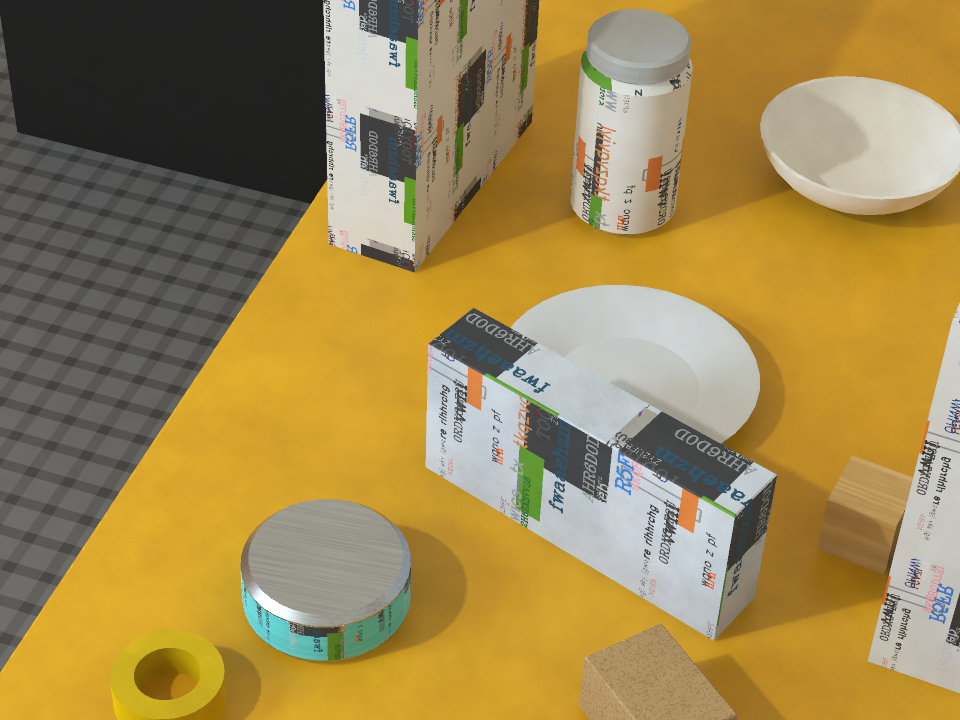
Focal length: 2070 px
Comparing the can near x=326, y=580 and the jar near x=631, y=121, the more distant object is the jar.
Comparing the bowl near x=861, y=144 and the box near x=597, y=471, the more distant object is the bowl.
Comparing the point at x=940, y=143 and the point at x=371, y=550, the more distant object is the point at x=940, y=143.
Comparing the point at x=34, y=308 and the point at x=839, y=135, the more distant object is the point at x=34, y=308.
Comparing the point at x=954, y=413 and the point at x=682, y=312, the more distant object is the point at x=682, y=312.
